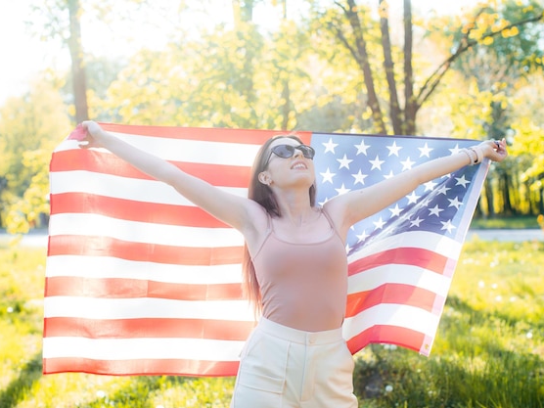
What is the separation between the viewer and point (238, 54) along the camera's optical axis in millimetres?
8162

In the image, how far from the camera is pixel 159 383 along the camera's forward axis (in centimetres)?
549

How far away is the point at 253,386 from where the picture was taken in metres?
2.76

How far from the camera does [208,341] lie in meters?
4.06

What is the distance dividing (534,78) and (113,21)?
28.6 m

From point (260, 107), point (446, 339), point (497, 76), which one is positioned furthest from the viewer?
point (497, 76)

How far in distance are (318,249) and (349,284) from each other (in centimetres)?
125

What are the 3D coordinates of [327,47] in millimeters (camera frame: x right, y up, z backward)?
(801, 2268, -9092)

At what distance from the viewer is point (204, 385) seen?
5391 mm

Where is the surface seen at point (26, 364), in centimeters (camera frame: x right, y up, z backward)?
(-243, -159, -626)

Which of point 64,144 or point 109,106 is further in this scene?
point 109,106

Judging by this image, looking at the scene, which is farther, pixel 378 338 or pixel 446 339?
pixel 446 339

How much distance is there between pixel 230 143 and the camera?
13.6ft

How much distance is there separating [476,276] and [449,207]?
24.3 ft

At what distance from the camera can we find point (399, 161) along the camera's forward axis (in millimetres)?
4251

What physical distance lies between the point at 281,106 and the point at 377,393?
4719mm

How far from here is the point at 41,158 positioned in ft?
36.1

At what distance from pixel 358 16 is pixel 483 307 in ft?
13.6

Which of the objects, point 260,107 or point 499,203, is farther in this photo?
point 499,203

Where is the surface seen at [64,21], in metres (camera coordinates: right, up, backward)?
(-2.68, 2.36, -8.13)

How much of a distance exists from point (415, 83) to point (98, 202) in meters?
7.00

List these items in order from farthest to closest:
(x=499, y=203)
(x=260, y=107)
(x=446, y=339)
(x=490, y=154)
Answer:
(x=499, y=203) → (x=260, y=107) → (x=446, y=339) → (x=490, y=154)

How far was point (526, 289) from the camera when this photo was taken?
903 centimetres
